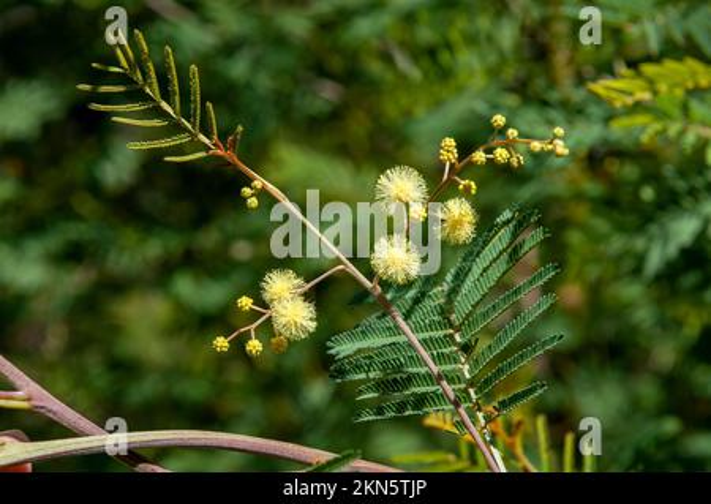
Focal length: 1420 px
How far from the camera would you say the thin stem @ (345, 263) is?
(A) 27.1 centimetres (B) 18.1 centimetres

(A) 27.1 centimetres

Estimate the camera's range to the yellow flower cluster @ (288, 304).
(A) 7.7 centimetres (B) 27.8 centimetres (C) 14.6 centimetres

(B) 27.8 centimetres

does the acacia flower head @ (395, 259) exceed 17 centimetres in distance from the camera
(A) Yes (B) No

(A) Yes

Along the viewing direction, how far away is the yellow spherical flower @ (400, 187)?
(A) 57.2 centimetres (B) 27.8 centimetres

(B) 27.8 centimetres

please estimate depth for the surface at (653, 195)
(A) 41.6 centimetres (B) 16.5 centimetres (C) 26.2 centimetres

(A) 41.6 centimetres

